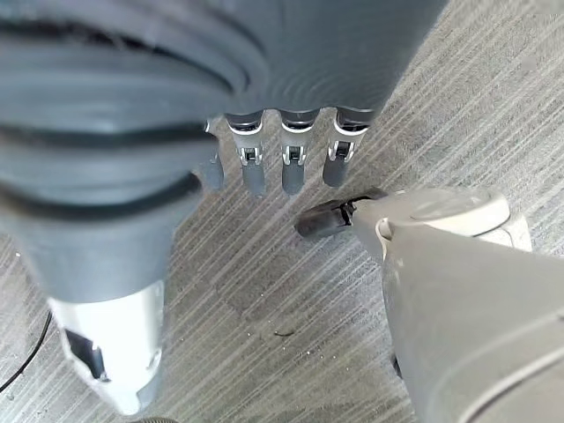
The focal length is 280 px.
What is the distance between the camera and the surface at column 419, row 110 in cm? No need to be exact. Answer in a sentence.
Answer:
The image puts the surface at column 419, row 110 at a depth of 52 centimetres.
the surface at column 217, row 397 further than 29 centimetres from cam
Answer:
Yes.
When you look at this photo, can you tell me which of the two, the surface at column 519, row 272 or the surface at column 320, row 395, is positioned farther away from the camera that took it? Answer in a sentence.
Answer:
Given the surface at column 519, row 272 and the surface at column 320, row 395, the farther one from the lens is the surface at column 320, row 395.
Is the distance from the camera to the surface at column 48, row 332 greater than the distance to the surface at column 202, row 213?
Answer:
Yes.
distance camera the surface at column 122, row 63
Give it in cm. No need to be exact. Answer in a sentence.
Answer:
From the lens, the surface at column 122, row 63 is about 4 centimetres away.
